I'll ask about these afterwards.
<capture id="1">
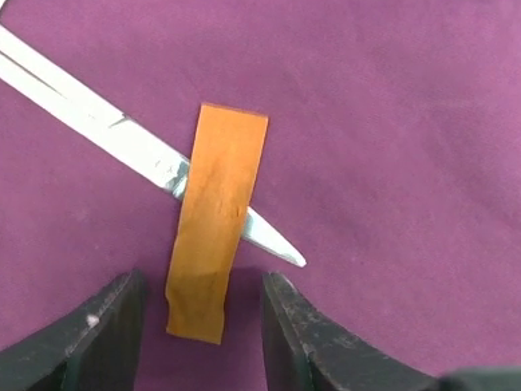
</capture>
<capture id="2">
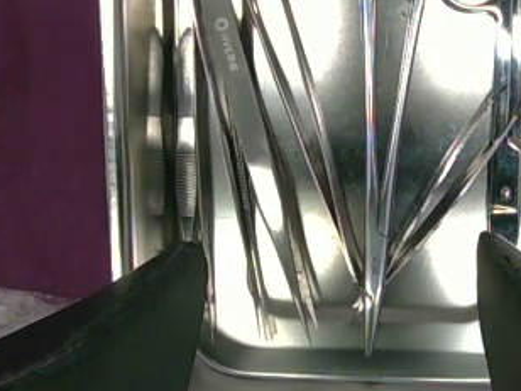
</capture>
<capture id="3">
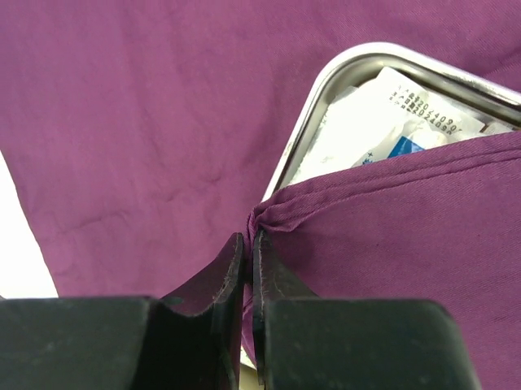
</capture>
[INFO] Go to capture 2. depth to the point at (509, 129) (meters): 0.222
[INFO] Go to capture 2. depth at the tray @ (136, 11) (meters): 0.212
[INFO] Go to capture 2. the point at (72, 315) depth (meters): 0.106
